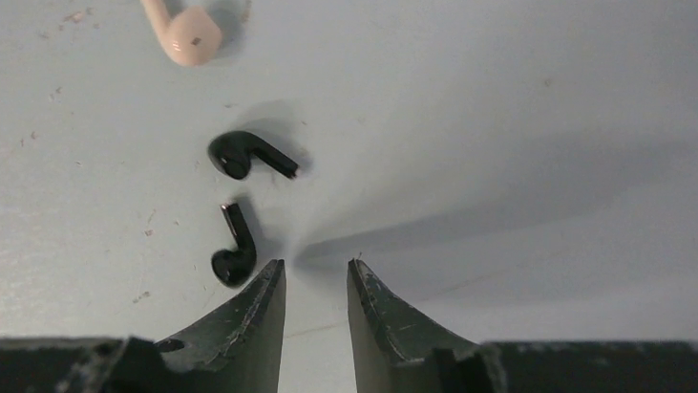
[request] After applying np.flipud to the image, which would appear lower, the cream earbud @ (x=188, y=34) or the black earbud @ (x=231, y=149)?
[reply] the cream earbud
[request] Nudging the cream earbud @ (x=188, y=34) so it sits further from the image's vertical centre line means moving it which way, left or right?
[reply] left
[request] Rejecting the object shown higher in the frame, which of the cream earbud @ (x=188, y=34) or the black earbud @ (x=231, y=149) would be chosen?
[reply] the black earbud
